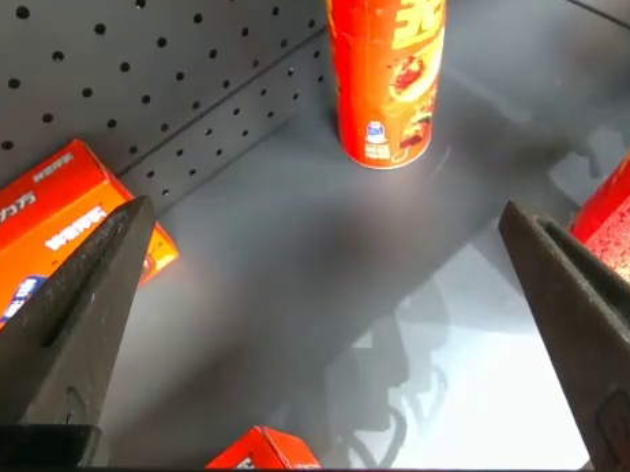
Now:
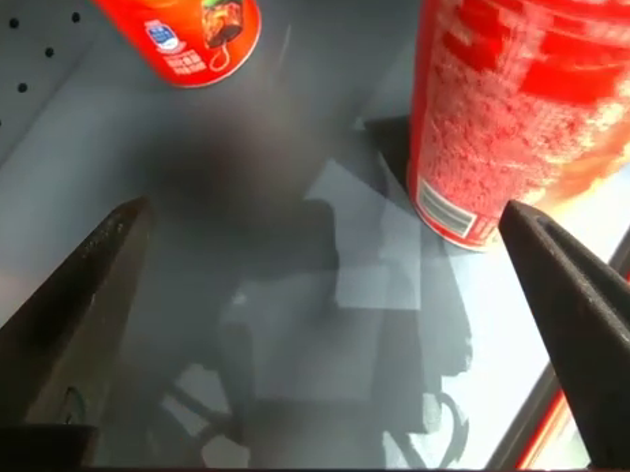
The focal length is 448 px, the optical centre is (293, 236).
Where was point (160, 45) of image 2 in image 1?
[369, 136]
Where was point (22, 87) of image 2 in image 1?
[245, 133]
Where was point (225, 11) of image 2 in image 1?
[420, 127]
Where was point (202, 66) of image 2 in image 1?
[387, 156]
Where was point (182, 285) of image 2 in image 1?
[336, 306]
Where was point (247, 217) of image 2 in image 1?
[395, 271]
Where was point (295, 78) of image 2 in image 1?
[449, 183]
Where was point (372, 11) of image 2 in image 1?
[516, 153]
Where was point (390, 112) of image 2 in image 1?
hidden
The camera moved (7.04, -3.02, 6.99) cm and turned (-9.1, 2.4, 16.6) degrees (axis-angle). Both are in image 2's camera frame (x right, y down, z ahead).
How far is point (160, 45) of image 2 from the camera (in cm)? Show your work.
Match in image 1: (369, 136)
Lens distortion: small
Corrected for the turn = (369, 136) rotated by (9.1, -2.4, -16.6) degrees = (310, 43)
Parallax in x = 310 - 160 = 150 px
Pixels from centre = 310 - 293 = 17 px
Depth = (focal length · move right - pixels from centre · move ahead) / parallax = (448 · 7.04 - 17 · 6.99) / 150 = (3153.92 - 118.83) / 150 = 3035.09 / 150 = 20.2 cm
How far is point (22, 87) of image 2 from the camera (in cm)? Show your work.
Match in image 1: (245, 133)
Lens distortion: small
Corrected for the turn = (245, 133) rotated by (9.1, -2.4, -16.6) degrees = (184, 77)
Parallax in x = 184 - 22 = 162 px
Pixels from centre = 184 - 293 = -109 px
Depth = (focal length · move right - pixels from centre · move ahead) / parallax = (448 · 7.04 - (-109) · 6.99) / 162 = (3153.92 - (-761.91)) / 162 = 3915.83 / 162 = 24.2 cm
